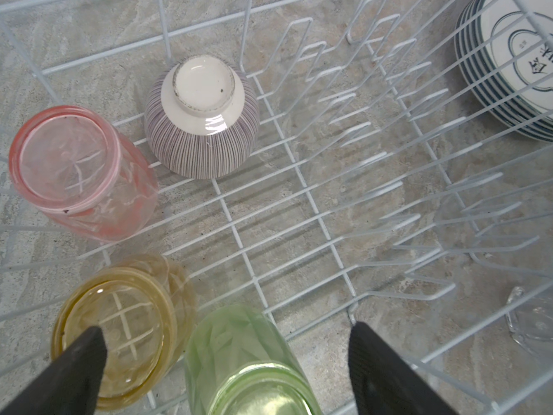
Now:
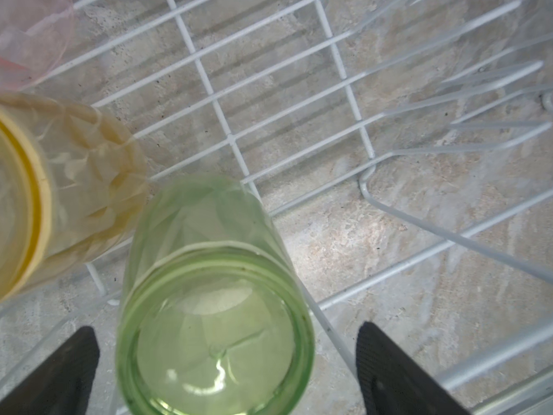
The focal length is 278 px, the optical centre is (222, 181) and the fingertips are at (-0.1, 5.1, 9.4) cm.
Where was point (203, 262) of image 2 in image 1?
[260, 378]
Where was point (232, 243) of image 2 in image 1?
[274, 364]
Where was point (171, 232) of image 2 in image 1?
[233, 354]
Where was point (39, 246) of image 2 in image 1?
[167, 361]
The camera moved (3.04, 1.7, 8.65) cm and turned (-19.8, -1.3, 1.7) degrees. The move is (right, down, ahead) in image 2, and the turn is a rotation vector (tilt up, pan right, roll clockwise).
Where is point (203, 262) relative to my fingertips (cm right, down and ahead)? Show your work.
Match in image 1: (260, 378)
Lens distortion: small
Corrected for the turn = (260, 378) rotated by (19.8, 1.3, -1.7) degrees = (264, 258)
Disparity in x = 264 − 203 = 61 px
Pixels from centre = 264 − 222 = 42 px
Depth = (focal length × move right − pixels from centre × move ahead) ÷ disparity = (278 × 3.04 − 42 × 8.65) ÷ 61 = (845.12 − 363.3) ÷ 61 = 481.82 ÷ 61 = 7.9 cm
Right of the camera ≈ -0.5 cm
Down from the camera ≈ 2.1 cm
Offset = (right, down, depth) − fingertips = (-0.5, 2.1, 7.9) − (-0.1, 5.1, 9.4) = (-0.4, -3.0, -1.5) cm
Is that point where the fingertips would close? no
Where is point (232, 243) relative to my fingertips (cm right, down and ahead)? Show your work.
Match in image 1: (274, 364)
Lens distortion: small
Corrected for the turn = (274, 364) rotated by (19.8, 1.3, -1.7) degrees = (276, 247)
Disparity in x = 276 − 232 = 44 px
Pixels from centre = 276 − 222 = 54 px
Depth = (focal length × move right − pixels from centre × move ahead) ÷ disparity = (278 × 3.04 − 54 × 8.65) ÷ 44 = (845.12 − 467.1) ÷ 44 = 378.02 ÷ 44 = 8.6 cm
Right of the camera = (x − centre x) × depth ÷ focal length = (232 − 222) × 8.6 ÷ 278 = 0.3 cm
Down from the camera = (y − centre y) × depth ÷ focal length = (243 − 181) × 8.6 ÷ 278 = 1.9 cm
Offset = (right, down, depth) − fingertips = (0.3, 1.9, 8.6) − (-0.1, 5.1, 9.4) = (0.4, -3.2, -0.8) cm
Is that point where the fingertips would close? no
